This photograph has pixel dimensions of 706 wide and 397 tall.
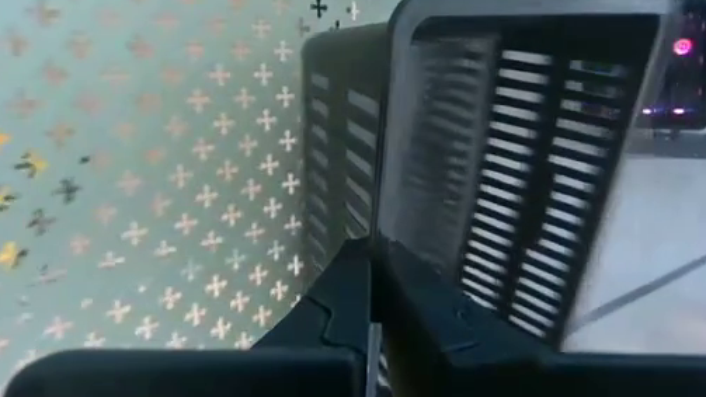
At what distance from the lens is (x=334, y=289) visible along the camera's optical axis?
3.05 inches

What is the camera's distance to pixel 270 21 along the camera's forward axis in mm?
308

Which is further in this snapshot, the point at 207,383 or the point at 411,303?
the point at 411,303

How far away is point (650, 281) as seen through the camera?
112.62 inches

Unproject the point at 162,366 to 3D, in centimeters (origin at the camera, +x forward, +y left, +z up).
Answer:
(3.6, 1.5, -1.3)

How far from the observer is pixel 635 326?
9.371 ft

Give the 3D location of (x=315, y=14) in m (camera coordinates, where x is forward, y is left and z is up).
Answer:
(0.325, 0.028, 0.134)

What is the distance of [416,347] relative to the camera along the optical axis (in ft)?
0.233

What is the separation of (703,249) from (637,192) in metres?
1.179

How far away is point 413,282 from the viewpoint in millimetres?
82

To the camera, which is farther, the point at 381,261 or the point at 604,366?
the point at 381,261

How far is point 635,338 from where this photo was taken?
2.881m

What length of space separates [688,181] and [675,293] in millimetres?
770

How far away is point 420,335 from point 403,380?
16mm

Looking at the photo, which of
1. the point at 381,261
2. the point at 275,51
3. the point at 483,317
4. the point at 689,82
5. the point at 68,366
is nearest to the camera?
the point at 68,366

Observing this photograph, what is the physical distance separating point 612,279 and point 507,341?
2913 millimetres

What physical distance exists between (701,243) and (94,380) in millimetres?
4055

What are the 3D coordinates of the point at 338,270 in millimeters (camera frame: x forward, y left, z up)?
(87, 3, -13)

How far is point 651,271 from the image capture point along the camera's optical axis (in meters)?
2.863

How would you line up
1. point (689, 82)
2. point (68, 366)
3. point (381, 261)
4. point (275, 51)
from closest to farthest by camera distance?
point (68, 366)
point (381, 261)
point (275, 51)
point (689, 82)

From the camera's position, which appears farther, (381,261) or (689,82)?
(689,82)

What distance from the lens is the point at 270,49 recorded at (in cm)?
31.1
